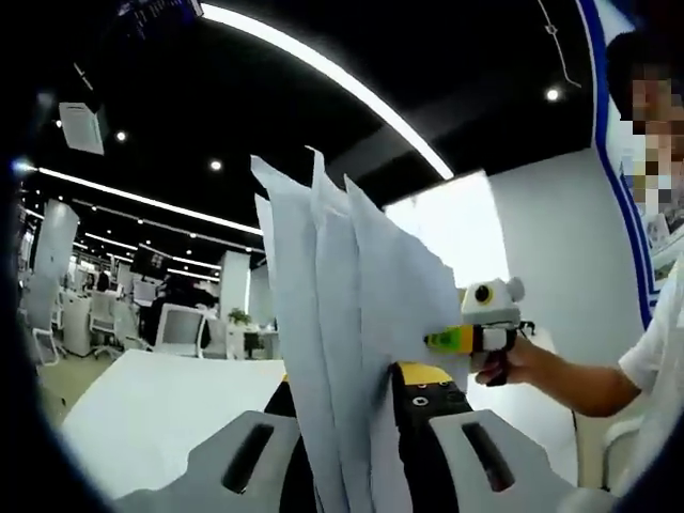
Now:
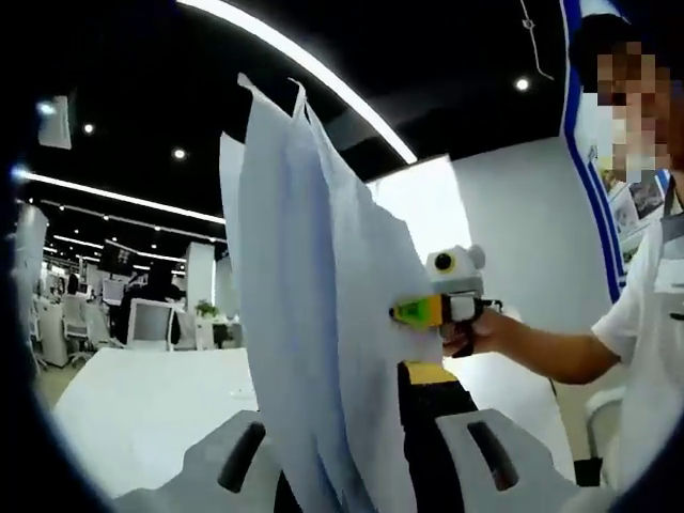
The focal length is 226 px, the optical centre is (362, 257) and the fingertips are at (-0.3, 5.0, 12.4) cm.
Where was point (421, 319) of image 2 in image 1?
[453, 346]
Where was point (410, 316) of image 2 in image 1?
[443, 344]
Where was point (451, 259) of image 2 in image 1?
[489, 291]
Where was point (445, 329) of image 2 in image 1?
[476, 357]
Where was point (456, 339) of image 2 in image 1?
[491, 368]
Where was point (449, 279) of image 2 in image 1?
[486, 310]
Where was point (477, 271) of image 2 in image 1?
[513, 304]
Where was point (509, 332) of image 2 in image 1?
[540, 365]
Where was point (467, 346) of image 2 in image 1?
[500, 376]
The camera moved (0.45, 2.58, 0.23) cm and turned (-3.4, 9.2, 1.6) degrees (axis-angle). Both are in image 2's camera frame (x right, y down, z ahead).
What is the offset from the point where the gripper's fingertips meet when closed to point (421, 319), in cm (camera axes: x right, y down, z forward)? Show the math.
Same point in image 1: (453, 346)
Lens distortion: too large to triangulate
Depth by eye ≈ 17.8 cm
Right of the camera ≈ 4.9 cm
Down from the camera ≈ 5.1 cm
Offset = (right, down, depth) - fingertips = (4.9, 5.1, 17.8) - (-0.3, 5.0, 12.4) = (5.2, 0.1, 5.4) cm
Would closing now pinch that exact spot? no
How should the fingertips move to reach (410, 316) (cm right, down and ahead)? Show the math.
Same point in image 1: (443, 344)
Lens distortion: too large to triangulate
Depth by eye ≈ 17.8 cm
Right of the camera ≈ 4.0 cm
Down from the camera ≈ 4.9 cm
Offset = (right, down, depth) - fingertips = (4.0, 4.9, 17.8) - (-0.3, 5.0, 12.4) = (4.3, -0.1, 5.4) cm
Would closing now pinch that exact spot? no
